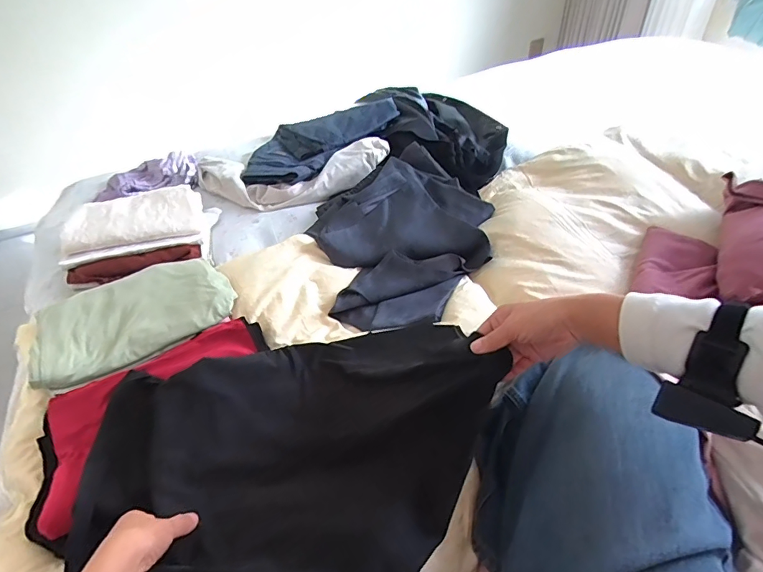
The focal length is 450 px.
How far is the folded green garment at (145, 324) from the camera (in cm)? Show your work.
Edges: (29, 361), (231, 284)
Real size ≈ 35.7 cm
Size in pixels = sqrt((231 - 29)^2 + (361 - 284)^2) = 216 px
Distance = focal length * real size / size in pixels = 450 * 35.7 / 216 = 74.4 cm
